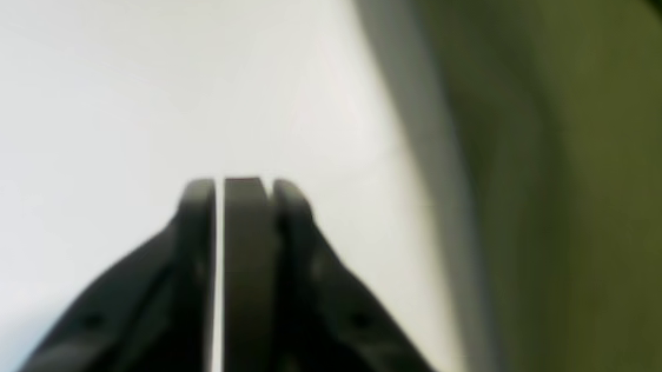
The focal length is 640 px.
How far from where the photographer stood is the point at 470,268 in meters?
0.178

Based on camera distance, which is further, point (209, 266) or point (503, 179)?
point (503, 179)

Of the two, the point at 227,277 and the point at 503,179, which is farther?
the point at 503,179

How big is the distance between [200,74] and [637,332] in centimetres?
13.8

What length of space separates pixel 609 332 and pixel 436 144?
7.0 centimetres

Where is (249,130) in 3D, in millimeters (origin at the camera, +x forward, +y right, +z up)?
(167, -22, 14)

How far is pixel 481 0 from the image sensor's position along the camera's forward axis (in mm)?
178

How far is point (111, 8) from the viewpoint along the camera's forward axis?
16.1cm

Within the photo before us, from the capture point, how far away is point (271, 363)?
0.093 meters

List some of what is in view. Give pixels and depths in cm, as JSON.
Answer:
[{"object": "T-shirt", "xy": [649, 181], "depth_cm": 19.3}]

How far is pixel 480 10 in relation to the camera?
178 millimetres

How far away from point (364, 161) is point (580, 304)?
6.9 cm

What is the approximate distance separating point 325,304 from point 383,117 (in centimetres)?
9.7

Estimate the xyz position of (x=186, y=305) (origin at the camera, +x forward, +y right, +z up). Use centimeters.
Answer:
(8.9, -2.1, -1.7)

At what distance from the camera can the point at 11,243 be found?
147 mm

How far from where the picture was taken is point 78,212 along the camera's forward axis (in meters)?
0.153

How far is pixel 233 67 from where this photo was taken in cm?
16.8
